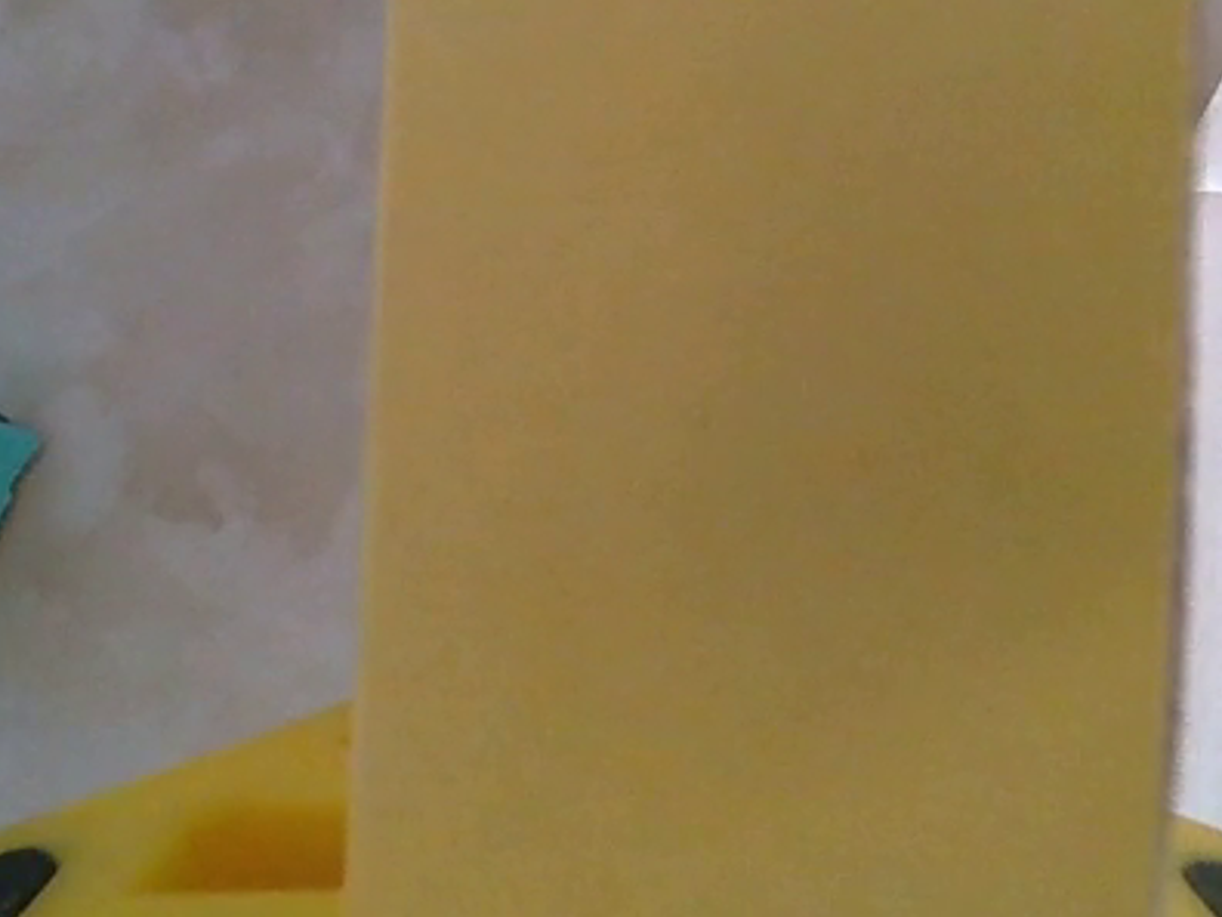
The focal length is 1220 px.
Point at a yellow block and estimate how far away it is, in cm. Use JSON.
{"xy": [785, 294], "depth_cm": 4.6}
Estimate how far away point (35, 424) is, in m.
0.223
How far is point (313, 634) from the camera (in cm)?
20.8
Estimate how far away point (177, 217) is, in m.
0.234
